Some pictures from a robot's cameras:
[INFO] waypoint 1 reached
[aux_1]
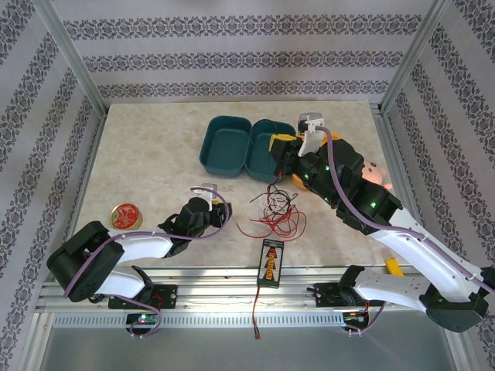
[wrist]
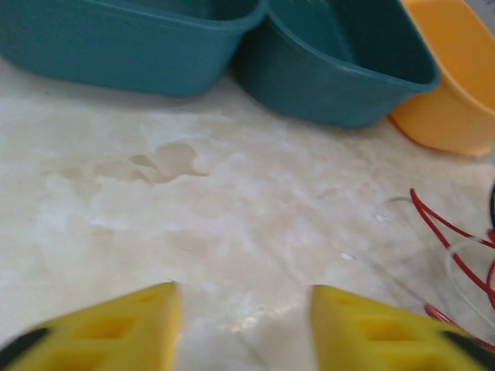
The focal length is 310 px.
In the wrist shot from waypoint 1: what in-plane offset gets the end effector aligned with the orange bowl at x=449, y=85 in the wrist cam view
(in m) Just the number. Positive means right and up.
0.164, 0.040
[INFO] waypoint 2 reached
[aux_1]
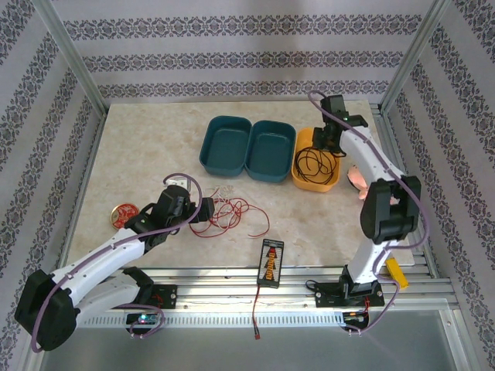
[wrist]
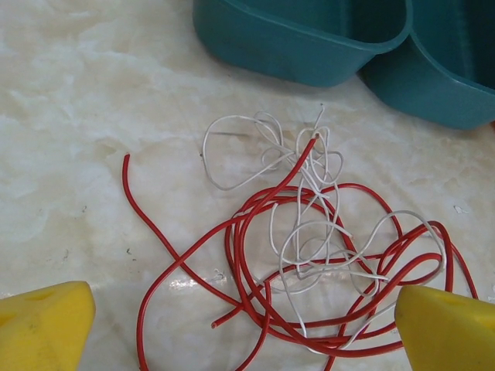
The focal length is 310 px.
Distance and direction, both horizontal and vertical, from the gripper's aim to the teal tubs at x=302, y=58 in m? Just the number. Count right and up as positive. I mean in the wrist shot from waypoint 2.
0.040, 0.060
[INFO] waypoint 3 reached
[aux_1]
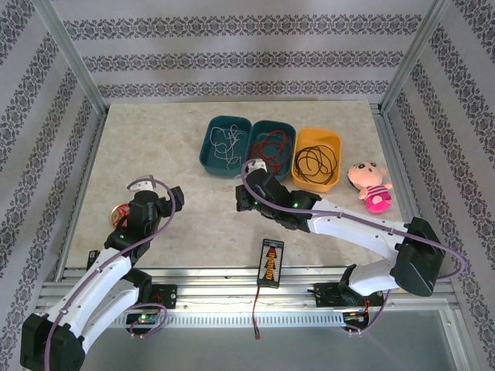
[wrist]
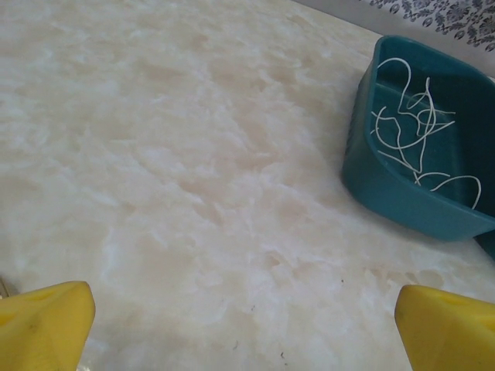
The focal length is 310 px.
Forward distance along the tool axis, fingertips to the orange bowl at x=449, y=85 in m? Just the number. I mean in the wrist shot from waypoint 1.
0.185
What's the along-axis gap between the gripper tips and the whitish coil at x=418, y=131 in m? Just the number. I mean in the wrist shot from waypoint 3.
0.309
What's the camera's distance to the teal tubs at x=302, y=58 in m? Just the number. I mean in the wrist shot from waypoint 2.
0.212
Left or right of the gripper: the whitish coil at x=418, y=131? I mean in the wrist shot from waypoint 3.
right
